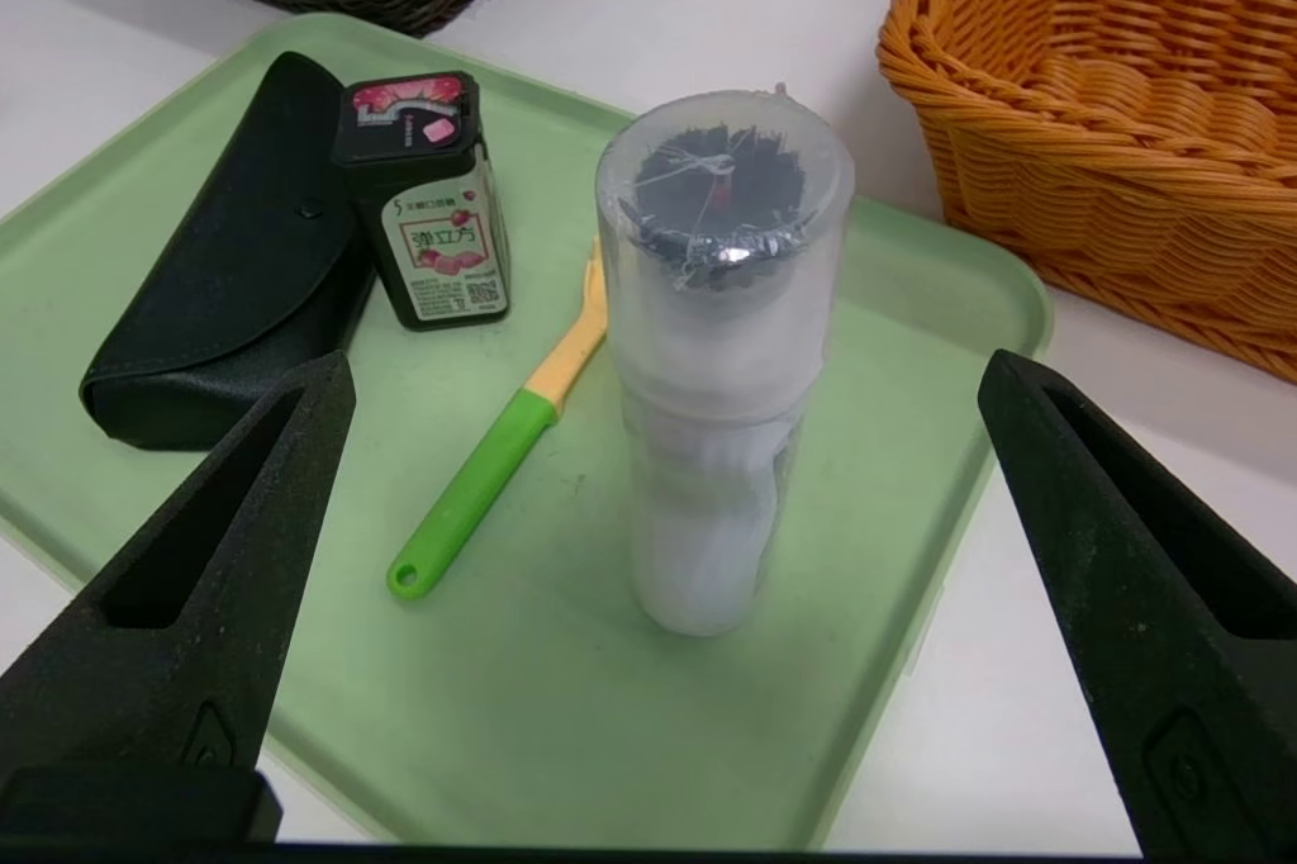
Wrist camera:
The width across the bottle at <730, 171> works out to 3 cm.
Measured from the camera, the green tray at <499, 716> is 23 cm away.
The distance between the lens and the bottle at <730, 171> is 12 cm.
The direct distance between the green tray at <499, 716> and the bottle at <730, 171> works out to 17 cm.
